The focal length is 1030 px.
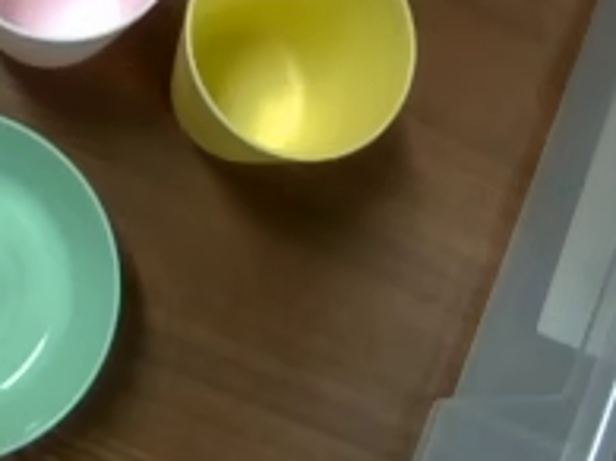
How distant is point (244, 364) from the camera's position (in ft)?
1.299

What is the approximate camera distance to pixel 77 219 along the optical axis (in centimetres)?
35.4

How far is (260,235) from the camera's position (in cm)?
40.2

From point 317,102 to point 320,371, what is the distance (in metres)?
0.104

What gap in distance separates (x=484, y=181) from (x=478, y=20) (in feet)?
0.220

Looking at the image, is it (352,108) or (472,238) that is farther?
(472,238)

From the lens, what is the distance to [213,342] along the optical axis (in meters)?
0.393

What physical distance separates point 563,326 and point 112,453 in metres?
0.168

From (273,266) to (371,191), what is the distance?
2.00 inches

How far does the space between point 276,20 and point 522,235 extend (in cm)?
12.9

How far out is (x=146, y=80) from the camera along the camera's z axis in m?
0.393

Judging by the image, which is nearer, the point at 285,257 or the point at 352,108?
the point at 352,108

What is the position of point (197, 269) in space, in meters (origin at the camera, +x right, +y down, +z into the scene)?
(-0.044, 0.015, 0.394)

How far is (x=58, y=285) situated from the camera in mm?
371

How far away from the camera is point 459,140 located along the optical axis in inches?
16.95

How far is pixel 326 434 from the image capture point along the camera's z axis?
15.90 inches

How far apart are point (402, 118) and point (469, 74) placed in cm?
3.5

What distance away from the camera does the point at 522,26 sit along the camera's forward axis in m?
0.443

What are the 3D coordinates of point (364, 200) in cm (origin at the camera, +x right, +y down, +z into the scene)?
(2.1, -1.2, 41.6)

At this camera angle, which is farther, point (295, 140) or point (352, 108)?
point (295, 140)

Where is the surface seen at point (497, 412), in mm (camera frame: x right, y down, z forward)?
(65, 64, 367)
